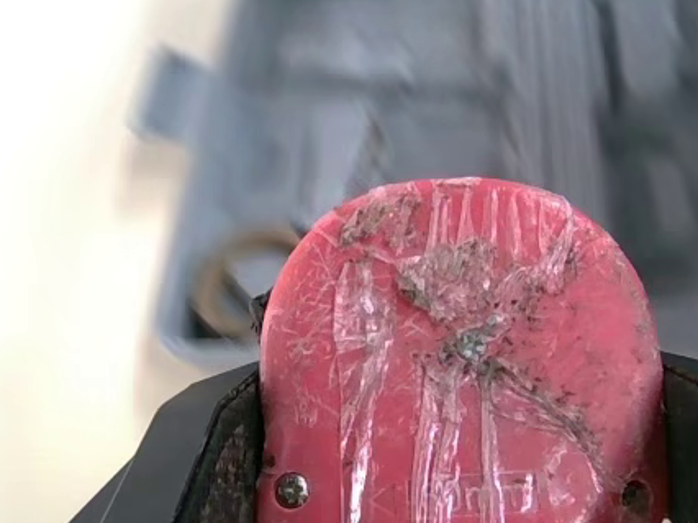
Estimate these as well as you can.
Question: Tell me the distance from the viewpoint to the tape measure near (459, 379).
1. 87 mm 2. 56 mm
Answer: 1. 87 mm

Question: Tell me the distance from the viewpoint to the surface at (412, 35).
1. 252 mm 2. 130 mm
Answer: 1. 252 mm

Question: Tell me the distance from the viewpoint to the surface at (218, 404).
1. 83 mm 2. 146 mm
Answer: 1. 83 mm

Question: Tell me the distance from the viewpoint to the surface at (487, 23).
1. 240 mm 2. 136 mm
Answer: 1. 240 mm

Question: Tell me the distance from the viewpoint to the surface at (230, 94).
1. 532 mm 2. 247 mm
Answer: 2. 247 mm

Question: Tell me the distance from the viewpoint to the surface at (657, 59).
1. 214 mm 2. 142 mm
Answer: 1. 214 mm

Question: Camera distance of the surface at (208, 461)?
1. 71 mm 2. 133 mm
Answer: 1. 71 mm

